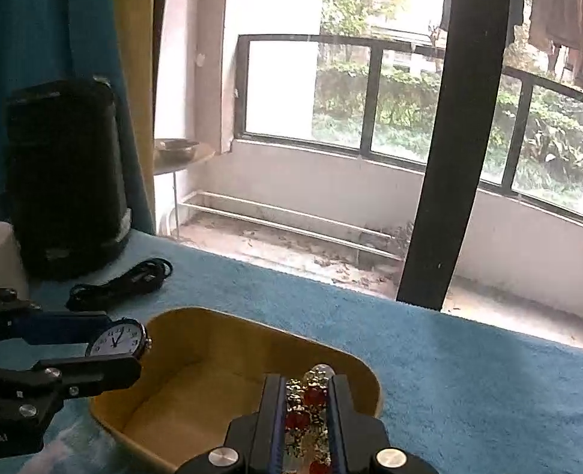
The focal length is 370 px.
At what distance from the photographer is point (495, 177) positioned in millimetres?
1565

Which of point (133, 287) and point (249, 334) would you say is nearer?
point (249, 334)

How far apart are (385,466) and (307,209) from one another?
1904mm

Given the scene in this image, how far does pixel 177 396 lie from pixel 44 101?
297 millimetres

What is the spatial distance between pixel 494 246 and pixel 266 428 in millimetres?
1800

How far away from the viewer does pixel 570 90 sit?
4.011 feet

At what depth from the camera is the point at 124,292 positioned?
0.33 metres

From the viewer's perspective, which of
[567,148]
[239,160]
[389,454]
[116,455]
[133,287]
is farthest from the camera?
[239,160]

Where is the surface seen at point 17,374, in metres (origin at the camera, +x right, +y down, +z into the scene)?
(-0.113, 0.050, 0.112)

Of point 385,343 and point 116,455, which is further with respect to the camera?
point 385,343

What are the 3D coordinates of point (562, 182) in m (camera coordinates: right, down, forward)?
(1.282, -0.318, 1.414)

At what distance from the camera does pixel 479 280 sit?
168.1 centimetres

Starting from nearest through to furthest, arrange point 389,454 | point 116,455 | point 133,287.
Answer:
point 389,454 < point 116,455 < point 133,287

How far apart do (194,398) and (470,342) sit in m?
0.24

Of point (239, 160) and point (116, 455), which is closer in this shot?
point (116, 455)

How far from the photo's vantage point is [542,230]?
1445mm

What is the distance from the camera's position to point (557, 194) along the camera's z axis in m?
1.45

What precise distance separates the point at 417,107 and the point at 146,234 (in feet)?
4.97

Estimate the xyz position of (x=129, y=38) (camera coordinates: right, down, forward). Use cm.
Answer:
(-19.2, -24.5, 36.5)

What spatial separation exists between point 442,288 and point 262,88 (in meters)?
1.74

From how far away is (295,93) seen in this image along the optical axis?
1.84 metres

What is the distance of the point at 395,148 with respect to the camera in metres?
1.73

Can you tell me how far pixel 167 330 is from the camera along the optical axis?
24.3 centimetres
